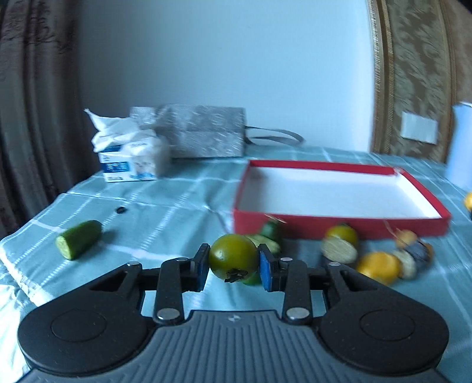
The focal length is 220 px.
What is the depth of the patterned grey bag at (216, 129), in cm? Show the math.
True span: about 11.7 cm
Opposite edges: (216, 106), (217, 156)
Apparent span = sqrt((217 - 216)^2 + (156 - 106)^2) = 50 px
Distance from the camera = focal length * true span / apparent span = 220 * 11.7 / 50 = 51.5 cm
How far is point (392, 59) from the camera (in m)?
0.478
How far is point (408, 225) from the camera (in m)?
0.210
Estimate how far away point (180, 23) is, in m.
0.632
